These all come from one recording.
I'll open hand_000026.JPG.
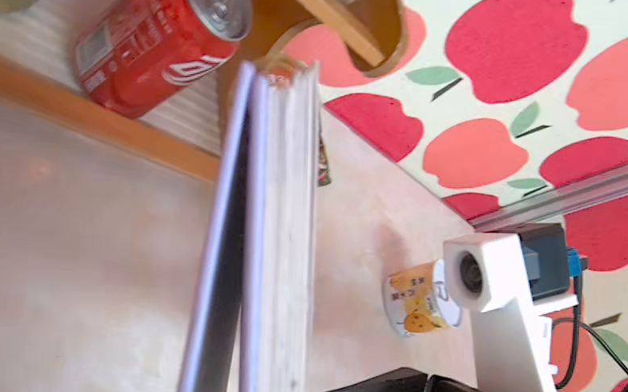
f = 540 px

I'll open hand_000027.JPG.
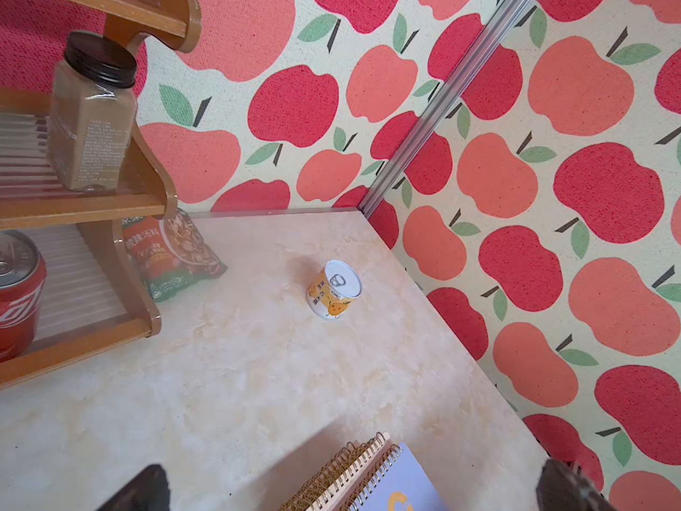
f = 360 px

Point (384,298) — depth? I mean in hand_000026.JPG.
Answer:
Around 62.5 centimetres.
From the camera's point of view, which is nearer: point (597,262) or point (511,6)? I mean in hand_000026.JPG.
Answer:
Point (511,6) is closest.
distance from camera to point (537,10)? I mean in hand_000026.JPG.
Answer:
63.5 centimetres, roughly.
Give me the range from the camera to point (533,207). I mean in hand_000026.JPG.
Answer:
I'd estimate 97.4 centimetres.
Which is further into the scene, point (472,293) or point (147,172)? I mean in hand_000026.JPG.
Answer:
Point (147,172) is the more distant one.
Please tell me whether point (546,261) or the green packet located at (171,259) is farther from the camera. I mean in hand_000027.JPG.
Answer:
That's point (546,261).
